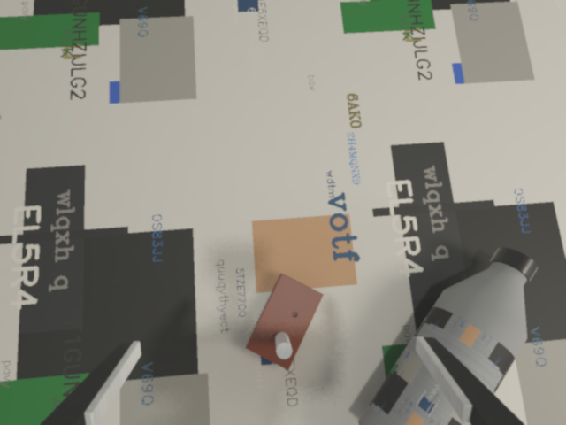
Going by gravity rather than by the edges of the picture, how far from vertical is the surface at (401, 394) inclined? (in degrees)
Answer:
33°
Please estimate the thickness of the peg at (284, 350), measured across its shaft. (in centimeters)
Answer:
1cm
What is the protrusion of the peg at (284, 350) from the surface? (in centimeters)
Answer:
5cm
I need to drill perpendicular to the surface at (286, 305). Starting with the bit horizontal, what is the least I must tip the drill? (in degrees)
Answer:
90°
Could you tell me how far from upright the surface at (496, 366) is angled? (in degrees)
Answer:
71°
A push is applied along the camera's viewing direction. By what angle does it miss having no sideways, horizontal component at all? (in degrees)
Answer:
10°
